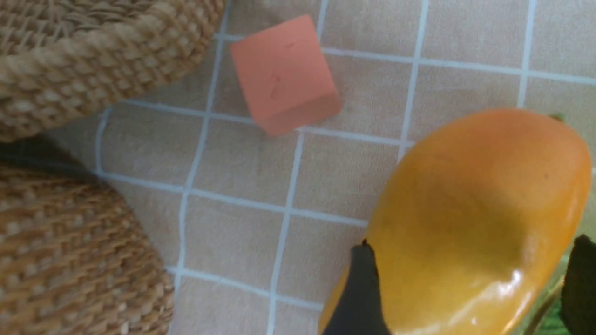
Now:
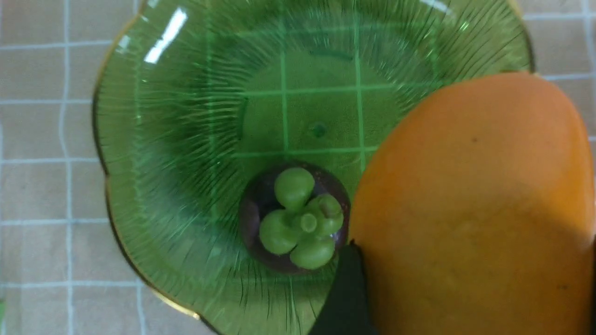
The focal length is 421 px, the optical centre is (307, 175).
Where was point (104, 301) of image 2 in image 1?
out of view
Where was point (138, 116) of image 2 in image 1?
out of view
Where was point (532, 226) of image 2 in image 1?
moved
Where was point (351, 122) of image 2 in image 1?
out of view
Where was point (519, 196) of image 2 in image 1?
moved
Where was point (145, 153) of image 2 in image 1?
out of view
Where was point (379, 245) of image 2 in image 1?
moved
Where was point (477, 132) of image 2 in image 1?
moved
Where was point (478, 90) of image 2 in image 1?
moved
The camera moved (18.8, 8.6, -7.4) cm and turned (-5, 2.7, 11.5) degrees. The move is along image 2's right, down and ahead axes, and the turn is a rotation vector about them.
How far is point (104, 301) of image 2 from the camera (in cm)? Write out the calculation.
Same point in image 1: out of view, so can't triangulate
Depth by eye: about 26.8 cm
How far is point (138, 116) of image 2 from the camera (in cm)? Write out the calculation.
Same point in image 1: out of view, so can't triangulate
Depth by eye: about 24.9 cm
